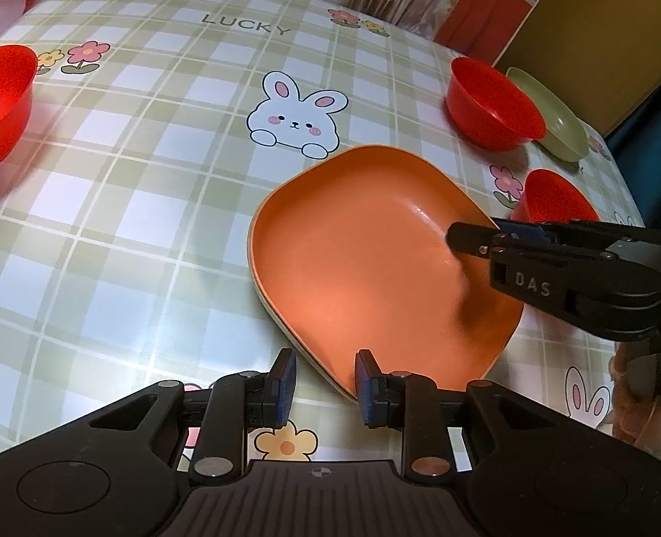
quick q: the surface at column 603, row 442 farther from cam than the surface at column 178, row 31? No.
Give me the depth of the surface at column 108, row 142. Around 195mm.
depth of the surface at column 66, row 135 Around 186mm.
what is distance of the surface at column 49, row 187 to the camera Around 168mm.
Now find how far the surface at column 81, row 340 is from the surface at column 108, row 142. Around 130mm.
